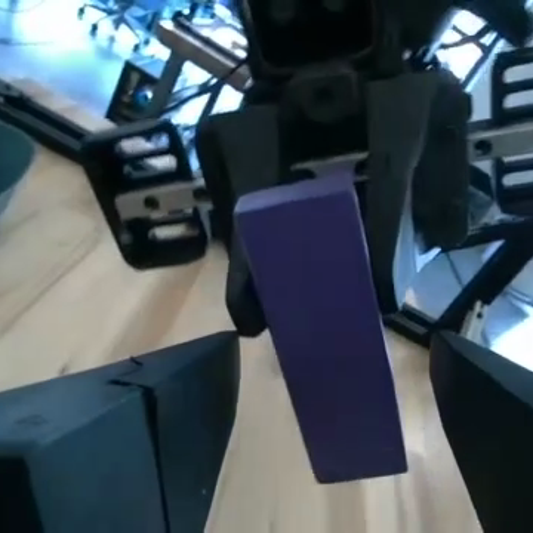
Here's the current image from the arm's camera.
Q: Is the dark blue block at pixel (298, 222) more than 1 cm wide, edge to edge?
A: Yes.
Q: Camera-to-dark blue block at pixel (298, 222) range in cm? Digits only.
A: 9.7
